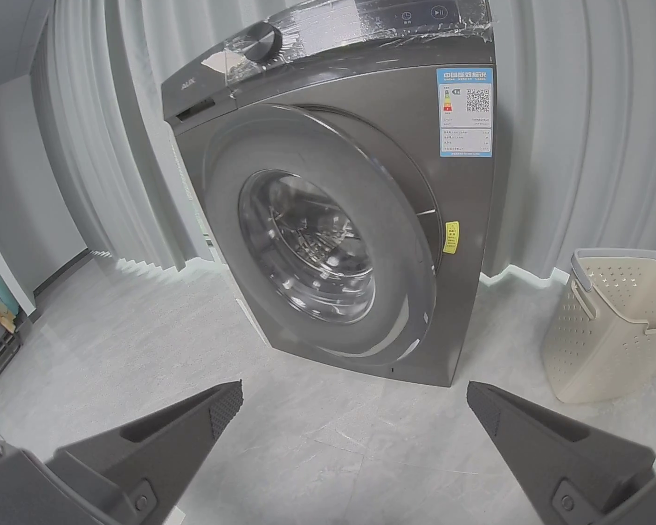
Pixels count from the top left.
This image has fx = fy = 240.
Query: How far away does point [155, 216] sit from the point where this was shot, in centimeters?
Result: 121.5 cm
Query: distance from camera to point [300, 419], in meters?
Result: 0.613 m
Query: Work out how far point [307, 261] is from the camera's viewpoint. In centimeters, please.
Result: 59.8 cm
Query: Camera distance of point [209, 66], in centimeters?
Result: 32.2 cm
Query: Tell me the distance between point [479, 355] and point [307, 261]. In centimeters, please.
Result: 59.7 cm
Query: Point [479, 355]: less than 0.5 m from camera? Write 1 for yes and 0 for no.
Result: 0
